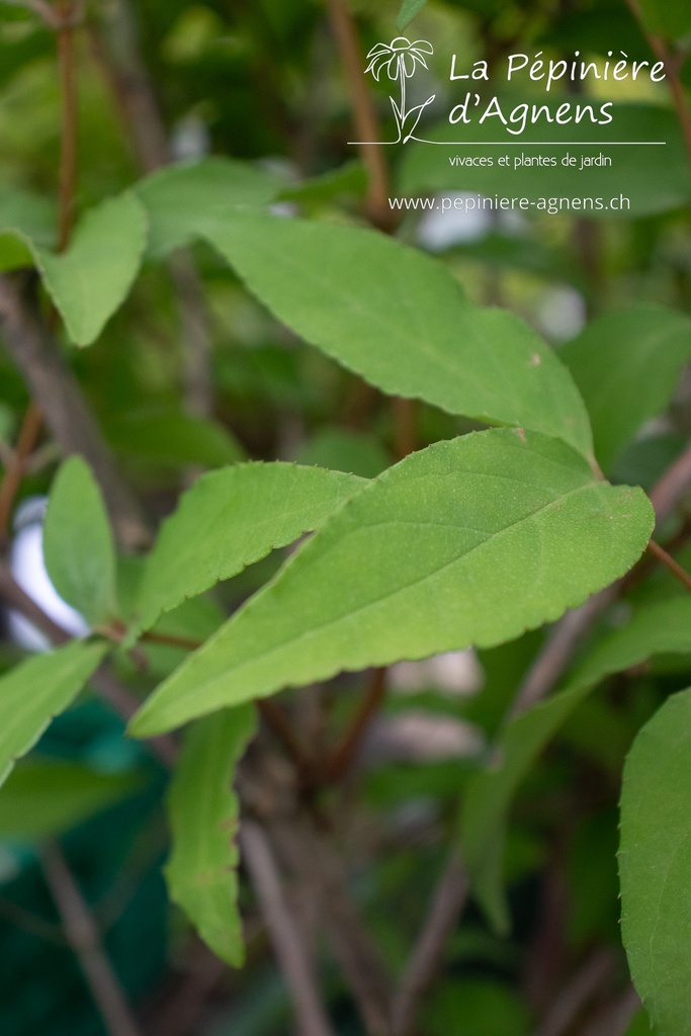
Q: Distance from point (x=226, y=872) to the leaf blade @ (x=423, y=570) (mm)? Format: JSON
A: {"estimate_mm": 69}
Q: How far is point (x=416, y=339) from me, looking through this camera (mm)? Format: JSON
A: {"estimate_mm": 203}
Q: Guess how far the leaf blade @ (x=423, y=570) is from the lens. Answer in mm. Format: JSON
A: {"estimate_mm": 165}
